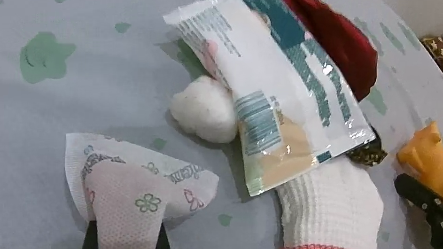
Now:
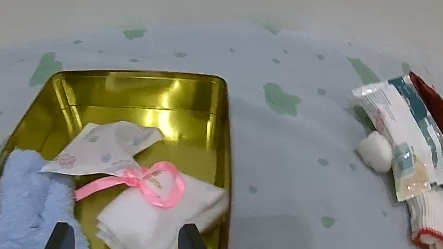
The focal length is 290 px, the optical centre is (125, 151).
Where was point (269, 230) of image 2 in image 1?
out of view
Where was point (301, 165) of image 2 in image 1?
[57, 160]
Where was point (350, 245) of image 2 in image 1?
out of view
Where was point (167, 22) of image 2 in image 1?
out of view
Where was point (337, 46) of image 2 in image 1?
out of view
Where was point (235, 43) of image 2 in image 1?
out of view
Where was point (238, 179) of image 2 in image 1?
out of view
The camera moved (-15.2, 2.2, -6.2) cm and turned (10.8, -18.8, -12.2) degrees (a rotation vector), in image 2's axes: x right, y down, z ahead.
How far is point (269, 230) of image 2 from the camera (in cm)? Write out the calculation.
Match in image 1: out of view, so can't triangulate
Depth by eye ≈ 20.1 cm
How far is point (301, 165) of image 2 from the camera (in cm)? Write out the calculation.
Match in image 1: (57, 160)
Lens distortion: too large to triangulate
Depth by eye ≈ 23.3 cm
